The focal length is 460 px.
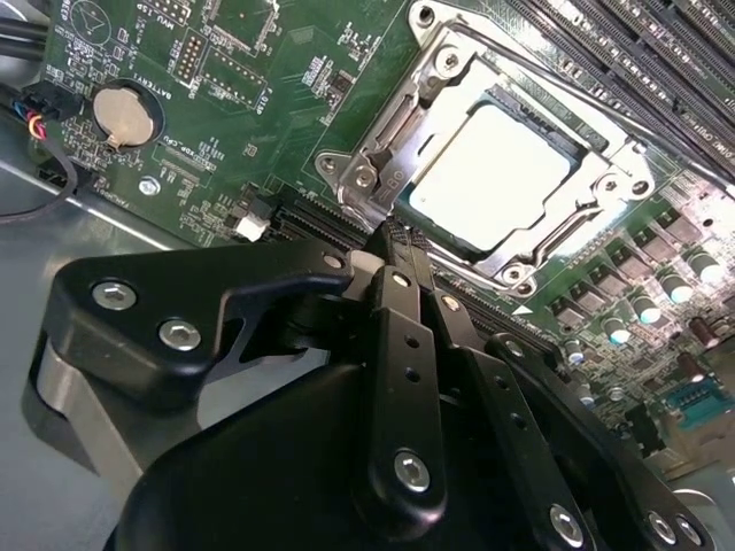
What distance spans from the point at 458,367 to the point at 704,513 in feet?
0.568

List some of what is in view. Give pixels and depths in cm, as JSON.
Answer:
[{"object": "thin metal lever rod", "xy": [540, 75], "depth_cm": 13.7}, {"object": "pale cpu", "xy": [488, 172], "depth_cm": 15.0}, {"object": "silvery cpu cover", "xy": [597, 185], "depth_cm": 15.2}]

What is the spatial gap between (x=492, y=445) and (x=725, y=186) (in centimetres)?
13.9

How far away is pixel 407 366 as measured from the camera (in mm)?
84

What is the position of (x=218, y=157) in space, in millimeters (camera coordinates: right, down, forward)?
(-53, -42, 163)

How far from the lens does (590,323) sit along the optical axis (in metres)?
0.196

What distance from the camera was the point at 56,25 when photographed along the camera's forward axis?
5.55 inches

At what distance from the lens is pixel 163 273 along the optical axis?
8.0 centimetres

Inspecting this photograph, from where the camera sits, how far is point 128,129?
15.3cm

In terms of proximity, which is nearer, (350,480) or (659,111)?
(350,480)

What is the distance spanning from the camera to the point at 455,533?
6.4 centimetres

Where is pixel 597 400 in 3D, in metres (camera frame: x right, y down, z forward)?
(0.116, 0.063, 0.226)

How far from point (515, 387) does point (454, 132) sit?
0.278ft

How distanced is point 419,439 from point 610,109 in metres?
0.127

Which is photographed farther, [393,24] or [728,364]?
[728,364]

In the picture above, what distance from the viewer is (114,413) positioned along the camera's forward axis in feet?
0.214

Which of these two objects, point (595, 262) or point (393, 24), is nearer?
point (393, 24)

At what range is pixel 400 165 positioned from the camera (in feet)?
0.500
